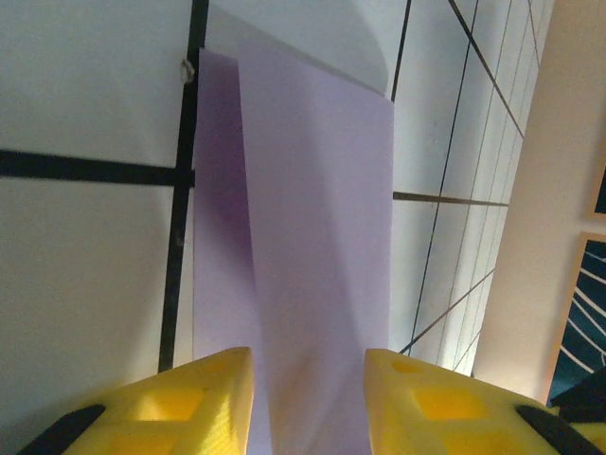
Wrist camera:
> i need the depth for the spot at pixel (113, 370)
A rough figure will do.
7cm
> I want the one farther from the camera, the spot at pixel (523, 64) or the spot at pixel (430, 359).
the spot at pixel (523, 64)
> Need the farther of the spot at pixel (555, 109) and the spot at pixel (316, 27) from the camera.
the spot at pixel (555, 109)
